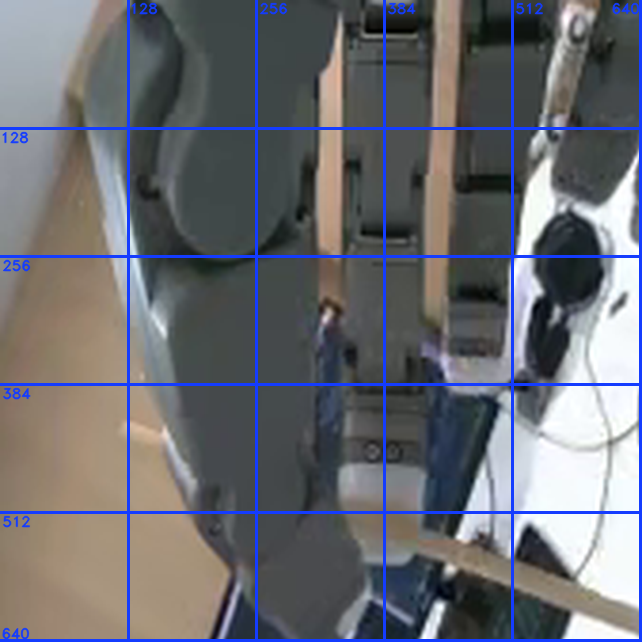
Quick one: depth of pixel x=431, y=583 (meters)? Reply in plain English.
Its depth is about 0.82m.
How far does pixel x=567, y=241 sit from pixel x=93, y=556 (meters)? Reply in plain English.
approx 2.42m
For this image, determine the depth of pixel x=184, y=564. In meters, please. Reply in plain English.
Around 2.48m.
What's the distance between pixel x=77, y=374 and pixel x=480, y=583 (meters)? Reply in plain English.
About 2.24m apart.
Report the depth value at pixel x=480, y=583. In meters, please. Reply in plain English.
Close to 0.82m.
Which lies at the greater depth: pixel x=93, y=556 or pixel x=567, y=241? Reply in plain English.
Pixel x=93, y=556 is deeper.
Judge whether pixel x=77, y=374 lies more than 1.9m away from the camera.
Yes
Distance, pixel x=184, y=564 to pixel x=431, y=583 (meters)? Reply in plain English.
~1.93m
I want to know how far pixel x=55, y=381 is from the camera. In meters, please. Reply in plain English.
It's roughly 2.55m from the lens.
